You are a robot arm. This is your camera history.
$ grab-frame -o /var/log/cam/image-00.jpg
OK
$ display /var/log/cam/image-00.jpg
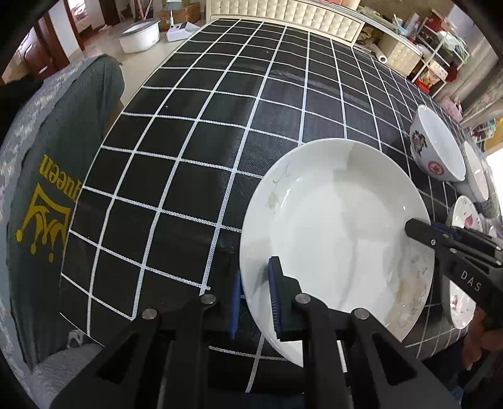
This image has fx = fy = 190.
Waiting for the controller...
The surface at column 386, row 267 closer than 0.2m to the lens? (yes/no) yes
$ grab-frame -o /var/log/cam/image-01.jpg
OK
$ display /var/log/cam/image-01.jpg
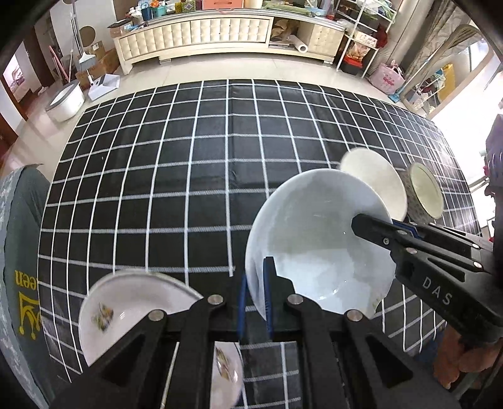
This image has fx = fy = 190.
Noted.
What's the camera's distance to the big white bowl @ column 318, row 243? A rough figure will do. 0.15m
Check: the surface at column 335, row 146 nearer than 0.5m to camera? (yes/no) yes
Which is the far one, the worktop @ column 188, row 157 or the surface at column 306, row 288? the worktop @ column 188, row 157
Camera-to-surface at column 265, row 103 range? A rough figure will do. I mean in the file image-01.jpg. 0.31m
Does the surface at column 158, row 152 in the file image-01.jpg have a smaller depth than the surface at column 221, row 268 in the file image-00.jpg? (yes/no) no
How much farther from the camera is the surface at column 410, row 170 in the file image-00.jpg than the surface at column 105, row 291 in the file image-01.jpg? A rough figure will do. 0.04m
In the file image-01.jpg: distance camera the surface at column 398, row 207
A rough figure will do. 0.20m
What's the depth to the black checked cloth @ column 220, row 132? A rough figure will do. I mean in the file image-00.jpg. 0.16m
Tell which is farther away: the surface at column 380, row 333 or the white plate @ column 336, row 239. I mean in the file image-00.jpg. the white plate @ column 336, row 239
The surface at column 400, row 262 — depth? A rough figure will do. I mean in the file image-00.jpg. 0.14m
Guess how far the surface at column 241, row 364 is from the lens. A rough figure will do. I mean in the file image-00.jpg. 0.11m
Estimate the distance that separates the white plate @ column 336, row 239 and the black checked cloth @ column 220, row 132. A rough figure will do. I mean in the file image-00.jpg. 0.14m
